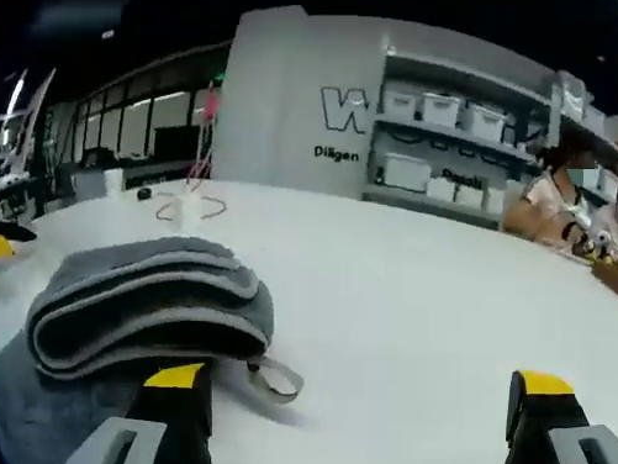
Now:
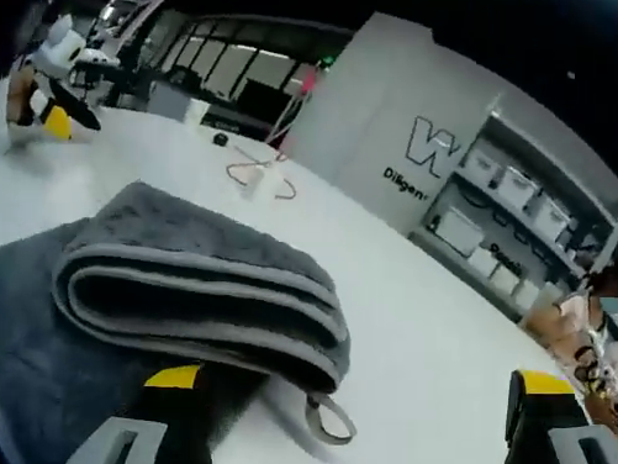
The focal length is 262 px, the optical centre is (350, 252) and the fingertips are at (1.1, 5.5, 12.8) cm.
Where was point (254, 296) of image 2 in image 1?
[145, 282]
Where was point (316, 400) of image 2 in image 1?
[255, 364]
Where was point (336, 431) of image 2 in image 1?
[283, 388]
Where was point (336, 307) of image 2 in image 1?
[233, 268]
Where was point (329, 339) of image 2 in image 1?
[232, 298]
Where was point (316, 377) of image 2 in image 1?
[236, 338]
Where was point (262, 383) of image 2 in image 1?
[211, 369]
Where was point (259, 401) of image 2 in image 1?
[217, 387]
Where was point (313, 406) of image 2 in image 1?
[254, 370]
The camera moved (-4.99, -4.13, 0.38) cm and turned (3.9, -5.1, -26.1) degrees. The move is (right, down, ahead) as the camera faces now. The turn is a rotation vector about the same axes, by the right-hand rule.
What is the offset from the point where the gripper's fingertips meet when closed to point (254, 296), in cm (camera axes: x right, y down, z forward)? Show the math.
Match in image 1: (145, 282)
Lens distortion: too large to triangulate
Depth by eye ≈ 11.0 cm
Right of the camera ≈ -4.3 cm
Down from the camera ≈ 1.9 cm
Offset = (right, down, depth) − fingertips = (-4.3, 1.9, 11.0) − (1.1, 5.5, 12.8) = (-5.4, -3.6, -1.8) cm
Between the fingers? no
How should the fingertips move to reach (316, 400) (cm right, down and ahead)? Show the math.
Match in image 1: (255, 364)
Lens distortion: too large to triangulate
Depth by eye ≈ 13.7 cm
Right of the camera ≈ -2.1 cm
Down from the camera ≈ 8.8 cm
Offset = (right, down, depth) − fingertips = (-2.1, 8.8, 13.7) − (1.1, 5.5, 12.8) = (-3.2, 3.3, 0.9) cm
Between the fingers? no
